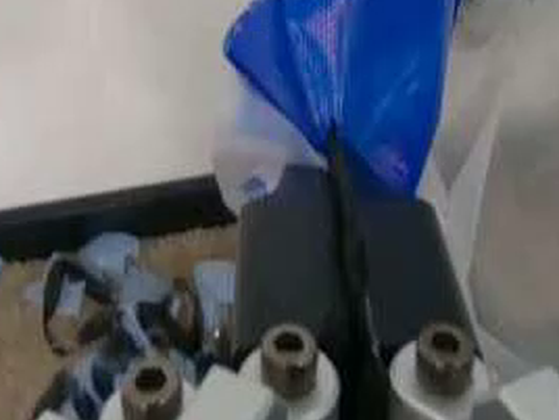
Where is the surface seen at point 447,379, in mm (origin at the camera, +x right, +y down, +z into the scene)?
(23, 18, 95)

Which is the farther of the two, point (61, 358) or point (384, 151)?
point (61, 358)

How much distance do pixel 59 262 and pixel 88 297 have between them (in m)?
0.03

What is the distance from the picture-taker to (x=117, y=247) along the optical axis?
0.55 m

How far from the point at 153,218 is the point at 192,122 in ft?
0.27

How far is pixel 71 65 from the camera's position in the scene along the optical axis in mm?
444

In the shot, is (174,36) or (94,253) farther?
(94,253)

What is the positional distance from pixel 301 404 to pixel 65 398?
1.492 feet

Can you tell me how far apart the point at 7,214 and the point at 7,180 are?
27 millimetres

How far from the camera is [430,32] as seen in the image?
5.59 inches

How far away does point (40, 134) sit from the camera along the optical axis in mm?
475

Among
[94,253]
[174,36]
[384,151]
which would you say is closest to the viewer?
[384,151]

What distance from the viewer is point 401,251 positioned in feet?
0.39

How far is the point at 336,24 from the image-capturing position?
0.14 m

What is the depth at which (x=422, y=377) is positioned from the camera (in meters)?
0.10

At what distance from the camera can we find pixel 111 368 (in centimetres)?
52.2

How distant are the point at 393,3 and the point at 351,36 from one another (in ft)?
0.03

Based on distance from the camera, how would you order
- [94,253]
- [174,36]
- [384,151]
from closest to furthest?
[384,151] → [174,36] → [94,253]

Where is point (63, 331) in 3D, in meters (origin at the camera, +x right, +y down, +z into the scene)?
(-0.166, 0.070, 0.522)

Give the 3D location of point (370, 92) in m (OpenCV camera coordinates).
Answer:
(0.019, -0.018, 0.141)

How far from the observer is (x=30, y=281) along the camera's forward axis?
0.53 m

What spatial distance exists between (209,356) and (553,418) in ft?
1.55
